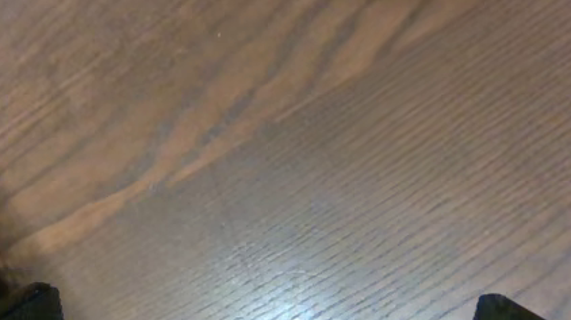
Depth of the spot at (156, 178) from the viewer?
[a] 264 millimetres
[b] 123 millimetres
=> [a]
how far away is the spot at (91, 157) from the camera in this shot
[a] 141 millimetres
[b] 39 millimetres
[c] 74 millimetres
[d] 266 millimetres
=> [d]
What depth would a depth sensor at the camera report for the spot at (284, 236)?
[a] 260 millimetres
[b] 145 millimetres
=> [a]
How far is the spot at (164, 158) from me, looking through this camera?
[a] 262 millimetres
[b] 555 millimetres
=> [a]
Guess how far the spot at (341, 115) is from the lens.
[a] 251 millimetres
[b] 142 millimetres
=> [a]
Estimate the camera's range to the spot at (181, 230).
[a] 121 millimetres
[b] 55 millimetres
[c] 25 millimetres
[d] 265 millimetres
=> [d]
